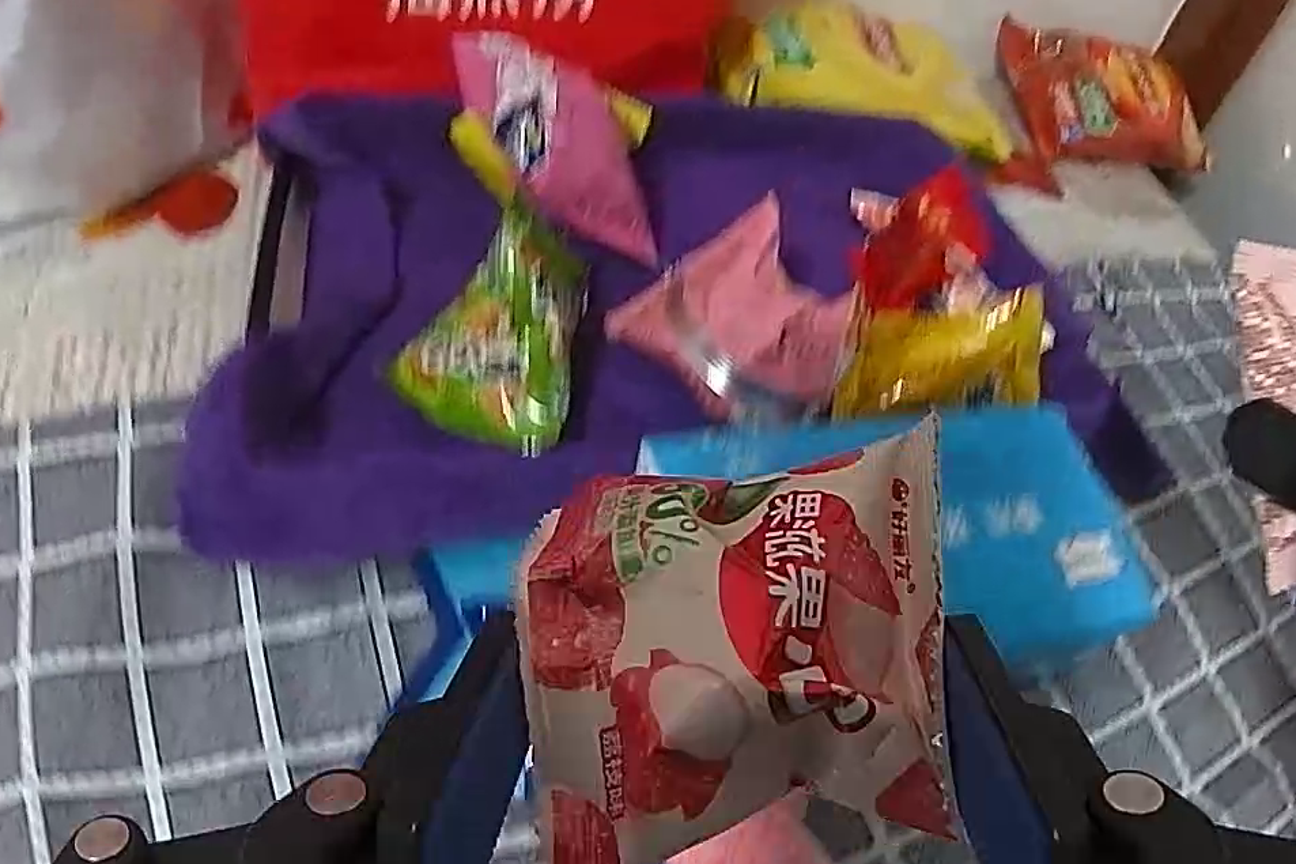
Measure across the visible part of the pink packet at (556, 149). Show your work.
Actual size ≈ 4.5 cm
Endpoints: (518, 176), (611, 111)
Size in pixels = sqrt((611 - 518)^2 + (176 - 111)^2) = 113 px
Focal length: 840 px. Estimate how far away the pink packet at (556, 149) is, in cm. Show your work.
Depth = focal length * actual size / size in pixels = 840 * 4.5 / 113 = 33.5 cm
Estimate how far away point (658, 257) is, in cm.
35.6
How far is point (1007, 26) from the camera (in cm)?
54.8
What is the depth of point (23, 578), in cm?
19.8
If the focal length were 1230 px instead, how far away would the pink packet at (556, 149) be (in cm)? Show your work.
Depth = focal length * actual size / size in pixels = 1230 * 4.5 / 113 = 49.0 cm
